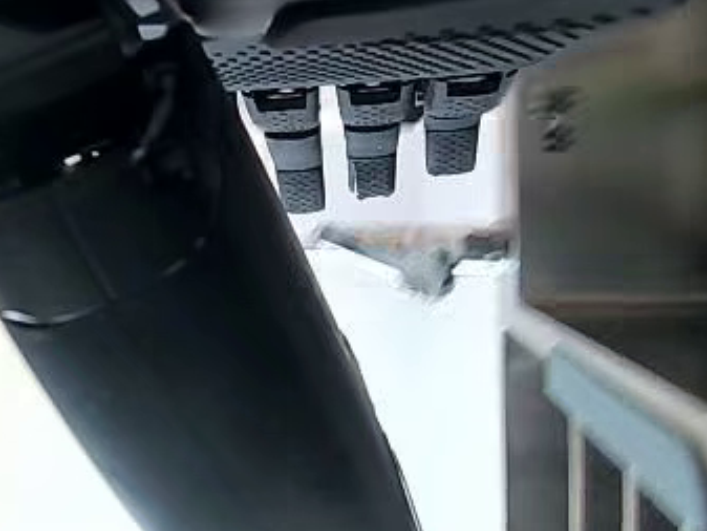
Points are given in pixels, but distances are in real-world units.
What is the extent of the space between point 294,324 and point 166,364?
1.5 cm

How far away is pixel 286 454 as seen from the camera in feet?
0.253

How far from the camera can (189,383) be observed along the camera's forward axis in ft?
0.226

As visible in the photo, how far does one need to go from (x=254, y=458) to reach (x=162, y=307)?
0.078 feet

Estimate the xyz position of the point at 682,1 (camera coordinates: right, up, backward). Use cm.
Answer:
(3.2, 2.6, -6.4)

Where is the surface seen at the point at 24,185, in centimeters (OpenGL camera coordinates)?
(-3.2, 0.8, -5.7)

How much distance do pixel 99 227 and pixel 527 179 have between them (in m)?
0.467

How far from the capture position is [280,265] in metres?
0.071

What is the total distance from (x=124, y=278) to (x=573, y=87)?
1.579ft

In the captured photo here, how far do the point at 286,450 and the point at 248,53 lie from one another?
49mm

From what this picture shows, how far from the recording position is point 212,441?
7.4 centimetres

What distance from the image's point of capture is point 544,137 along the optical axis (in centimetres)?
49.1

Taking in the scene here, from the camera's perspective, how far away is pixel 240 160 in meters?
0.067

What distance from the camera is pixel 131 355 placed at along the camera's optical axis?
66 mm

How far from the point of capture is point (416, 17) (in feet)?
0.217

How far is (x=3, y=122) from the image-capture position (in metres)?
0.059

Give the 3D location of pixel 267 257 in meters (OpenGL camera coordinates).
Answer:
(-0.010, 0.001, -0.070)
